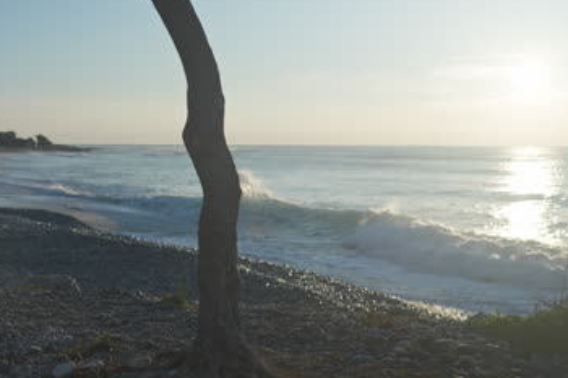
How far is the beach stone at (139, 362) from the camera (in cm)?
503.9
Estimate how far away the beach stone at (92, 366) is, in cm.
493.4
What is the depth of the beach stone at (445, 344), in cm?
591.2
